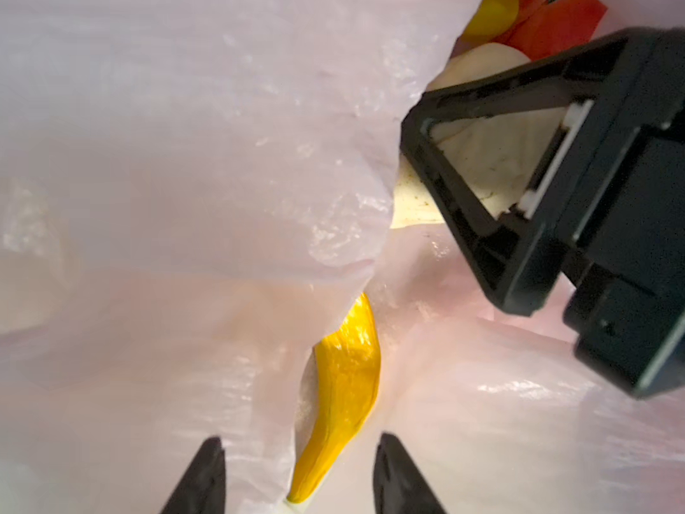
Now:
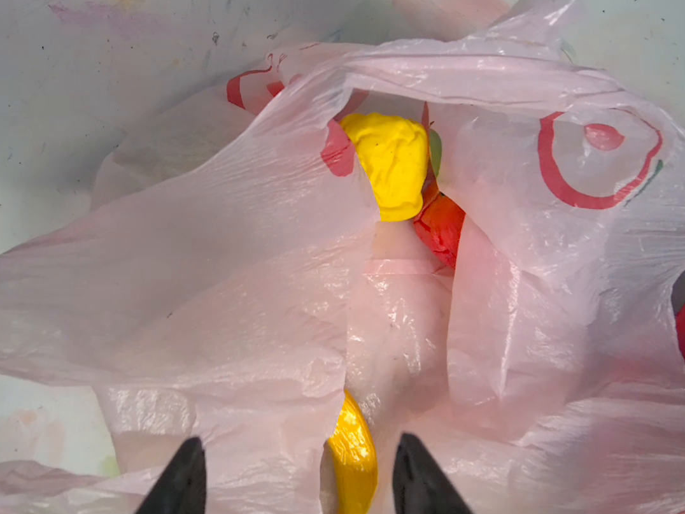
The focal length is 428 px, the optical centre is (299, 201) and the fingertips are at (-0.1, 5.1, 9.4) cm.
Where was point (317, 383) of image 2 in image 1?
[340, 239]
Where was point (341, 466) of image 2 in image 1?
[328, 355]
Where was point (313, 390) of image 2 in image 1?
[328, 251]
